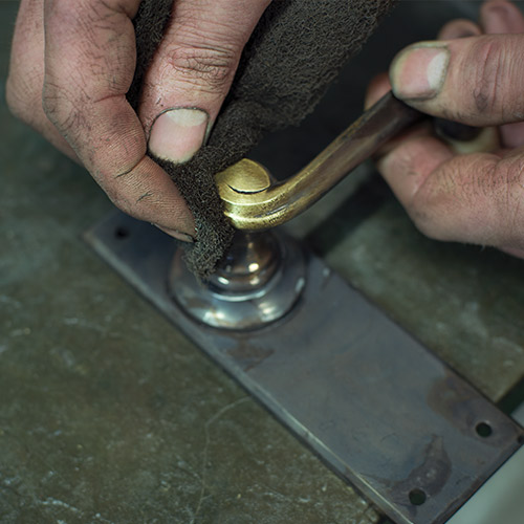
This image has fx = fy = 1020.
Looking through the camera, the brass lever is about 29.3 cm away.
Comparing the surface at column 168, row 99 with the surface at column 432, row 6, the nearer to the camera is the surface at column 168, row 99.
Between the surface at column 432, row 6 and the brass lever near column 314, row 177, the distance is 16.8 cm.
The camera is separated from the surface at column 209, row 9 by 27.6 cm.
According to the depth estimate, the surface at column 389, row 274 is 34.6 cm from the camera.
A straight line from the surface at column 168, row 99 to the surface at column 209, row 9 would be 2.8 cm long.
